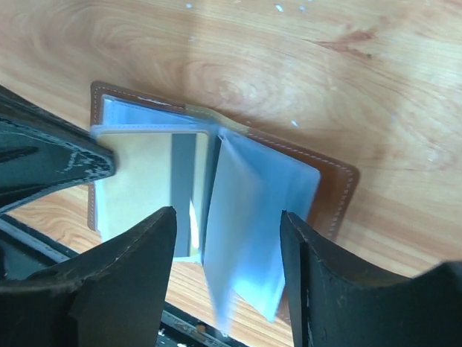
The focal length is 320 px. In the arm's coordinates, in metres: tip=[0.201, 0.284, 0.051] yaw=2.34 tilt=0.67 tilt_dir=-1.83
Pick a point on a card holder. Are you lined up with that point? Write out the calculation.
Card holder: pixel (269, 176)
Spot straight below the gripper: (237, 205)
Gap right in the picture: about 0.015 m
Gap up in the picture: about 0.016 m
Picture right, in the arm's axes = (cos(yaw), sin(yaw)) = (cos(2.34), sin(2.34)) = (-0.696, 0.718)
Picture up, in the arm's axes = (-sin(yaw), cos(yaw)) = (-0.718, -0.696)
Move = gap right * picture right + gap up * picture up = 0.015 * (-0.696, 0.718) + 0.016 * (-0.718, -0.696) = (-0.022, 0.000) m
Goal = tip + move = (0.201, 0.284) + (-0.022, 0.000) = (0.179, 0.284) m
Length of the move = sqrt((-0.022)^2 + 0.000^2) = 0.022 m
Lined up (within 0.02 m)? 0.022 >= 0.02, so no
